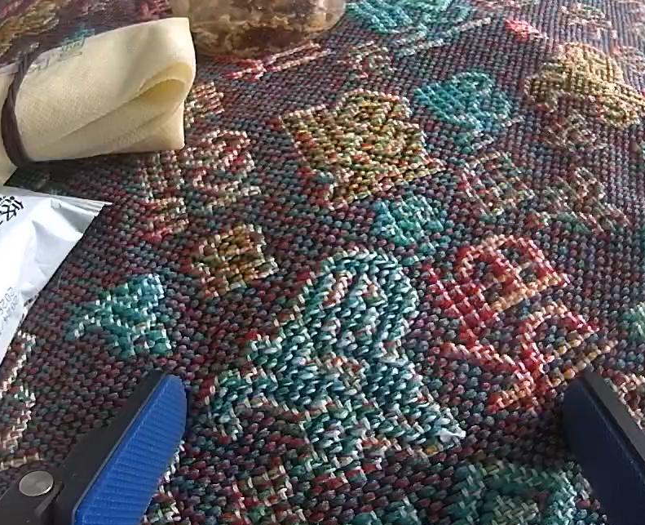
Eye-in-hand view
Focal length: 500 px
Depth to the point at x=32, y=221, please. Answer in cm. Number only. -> 13.1
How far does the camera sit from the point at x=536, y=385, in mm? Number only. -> 112
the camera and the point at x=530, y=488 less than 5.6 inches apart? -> yes
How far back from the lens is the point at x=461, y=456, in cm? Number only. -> 10.5
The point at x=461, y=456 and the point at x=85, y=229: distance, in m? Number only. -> 0.124
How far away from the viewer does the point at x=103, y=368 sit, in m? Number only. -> 0.126
